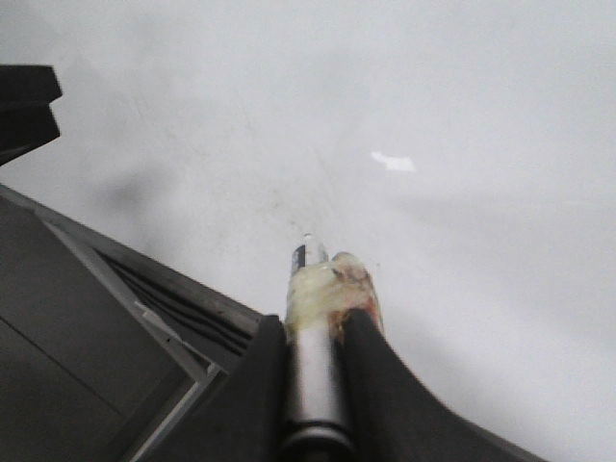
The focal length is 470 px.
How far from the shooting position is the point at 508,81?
0.767 feet

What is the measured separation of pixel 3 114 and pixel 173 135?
18.3 centimetres

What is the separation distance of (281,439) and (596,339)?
0.625 feet

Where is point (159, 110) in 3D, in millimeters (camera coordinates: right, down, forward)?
(-146, -106, 453)

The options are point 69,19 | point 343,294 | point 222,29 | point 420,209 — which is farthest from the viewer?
point 69,19

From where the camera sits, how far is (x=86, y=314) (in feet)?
3.707

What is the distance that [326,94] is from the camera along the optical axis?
1.026ft

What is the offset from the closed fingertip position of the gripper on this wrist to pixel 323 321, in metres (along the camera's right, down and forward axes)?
(0.002, -0.009, -0.011)

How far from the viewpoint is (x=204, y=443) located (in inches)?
2.56

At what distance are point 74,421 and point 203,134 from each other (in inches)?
42.93

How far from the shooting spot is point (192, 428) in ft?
0.226

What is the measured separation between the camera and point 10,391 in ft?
3.474

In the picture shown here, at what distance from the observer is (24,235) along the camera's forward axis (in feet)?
3.266

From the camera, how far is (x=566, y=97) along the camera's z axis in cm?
21.7

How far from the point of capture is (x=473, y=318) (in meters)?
0.255

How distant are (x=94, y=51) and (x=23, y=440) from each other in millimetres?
1008

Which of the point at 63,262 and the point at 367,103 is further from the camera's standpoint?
the point at 63,262

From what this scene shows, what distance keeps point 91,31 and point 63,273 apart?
2.313 feet

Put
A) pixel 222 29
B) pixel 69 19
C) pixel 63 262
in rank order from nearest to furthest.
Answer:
1. pixel 222 29
2. pixel 69 19
3. pixel 63 262

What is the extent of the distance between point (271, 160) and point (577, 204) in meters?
0.207

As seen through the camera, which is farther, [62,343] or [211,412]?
[62,343]

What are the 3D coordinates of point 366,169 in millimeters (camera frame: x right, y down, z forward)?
(34, -32, 295)

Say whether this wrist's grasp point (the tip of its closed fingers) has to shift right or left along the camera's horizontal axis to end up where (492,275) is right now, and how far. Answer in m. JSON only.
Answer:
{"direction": "right", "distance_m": 0.093}

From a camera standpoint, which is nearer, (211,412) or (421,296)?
(211,412)

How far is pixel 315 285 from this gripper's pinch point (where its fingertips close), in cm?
1.6

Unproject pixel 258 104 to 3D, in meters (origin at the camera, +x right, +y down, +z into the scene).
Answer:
(-0.041, -0.089, 0.360)

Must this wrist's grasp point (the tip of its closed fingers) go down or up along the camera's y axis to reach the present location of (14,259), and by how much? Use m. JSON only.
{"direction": "down", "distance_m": 0.048}
